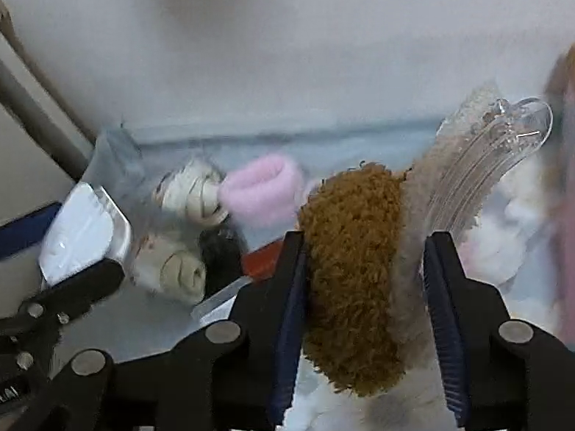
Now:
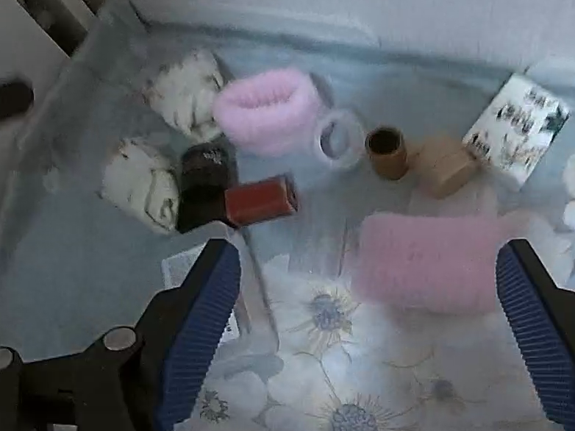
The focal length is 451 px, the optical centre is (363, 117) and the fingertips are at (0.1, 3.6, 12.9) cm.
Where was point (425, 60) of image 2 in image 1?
[375, 129]
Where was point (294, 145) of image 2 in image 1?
[289, 211]
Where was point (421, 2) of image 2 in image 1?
[363, 83]
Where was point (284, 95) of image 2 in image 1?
[276, 171]
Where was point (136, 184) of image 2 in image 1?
[165, 266]
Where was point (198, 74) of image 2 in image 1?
[199, 174]
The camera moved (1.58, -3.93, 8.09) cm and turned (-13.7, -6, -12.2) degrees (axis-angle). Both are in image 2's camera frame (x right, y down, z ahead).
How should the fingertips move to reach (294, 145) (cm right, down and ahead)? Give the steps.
In image 1: (289, 211)
Lens distortion: small
Corrected for the turn = (289, 211) rotated by (13.7, 6, 12.2) degrees = (331, 90)
Shift in y = 90 - 145 = -55 px
Pixels from centre = 90 - 117 = -27 px
Depth = (focal length * move down - pixels from centre * move ahead) / shift = (451 * (-3.93) - (-27) * 8.09) / (-55) = (-1772.43 - (-218.43)) / (-55) = -1554 / (-55) = 28.3 cm
Right of the camera = (x - centre x) * depth / focal length = (294 - 363) * 28.3 / 451 = -4.3 cm
Down from the camera = (y - centre y) * depth / focal length = (145 - 117) * 28.3 / 451 = 1.8 cm
From the fingertips = (right, down, depth) - fingertips = (-4.3, 1.8, 28.3) - (0.1, 3.6, 12.9) = (-4.4, -1.8, 15.4) cm
Between the fingers? no
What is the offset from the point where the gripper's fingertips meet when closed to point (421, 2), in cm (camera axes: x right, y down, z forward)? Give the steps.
In image 1: (363, 83)
Lens distortion: too large to triangulate
Estimated depth ~ 26.8 cm
Right of the camera ~ 3.6 cm
Down from the camera ~ -7.0 cm
From the fingertips = (right, down, depth) - fingertips = (3.6, -7.0, 26.8) - (0.1, 3.6, 12.9) = (3.5, -10.6, 13.9) cm
Between the fingers? no
